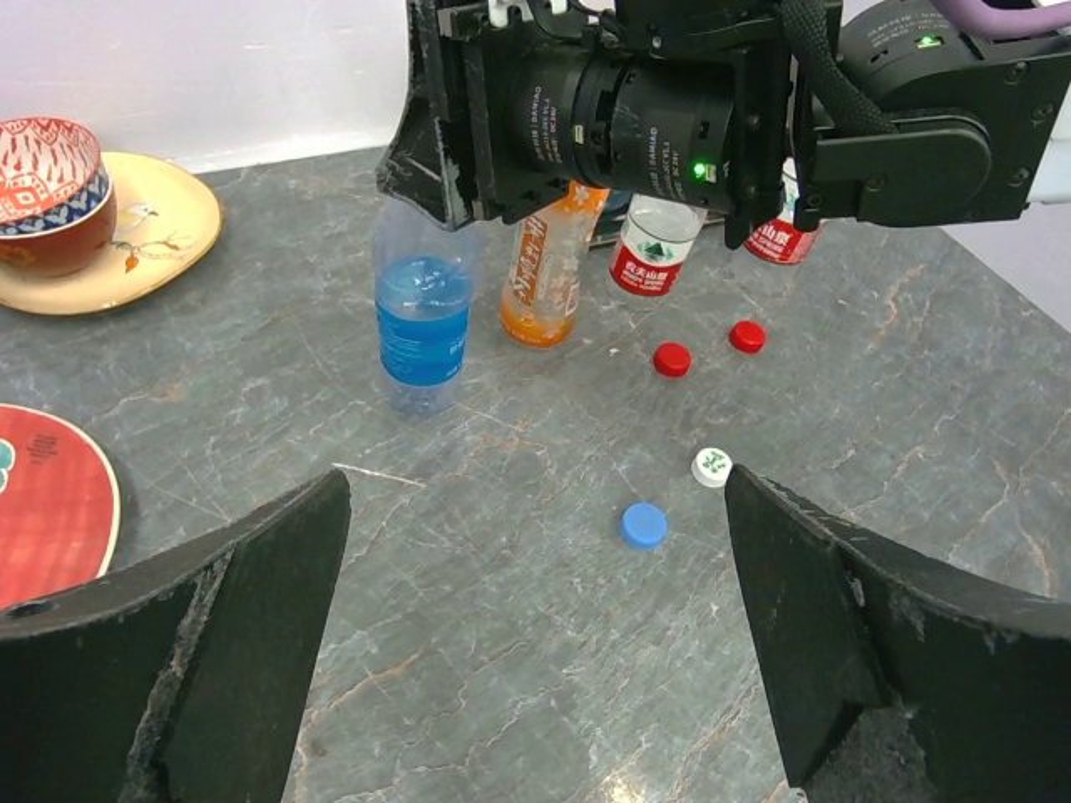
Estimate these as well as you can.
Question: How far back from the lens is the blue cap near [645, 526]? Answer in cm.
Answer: about 46.3 cm

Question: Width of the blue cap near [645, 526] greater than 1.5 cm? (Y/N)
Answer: Y

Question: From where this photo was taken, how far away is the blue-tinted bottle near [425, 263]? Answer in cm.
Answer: about 38.5 cm

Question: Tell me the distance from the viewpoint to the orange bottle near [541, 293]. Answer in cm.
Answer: about 50.5 cm

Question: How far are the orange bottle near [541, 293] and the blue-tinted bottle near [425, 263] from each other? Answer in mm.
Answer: about 138 mm

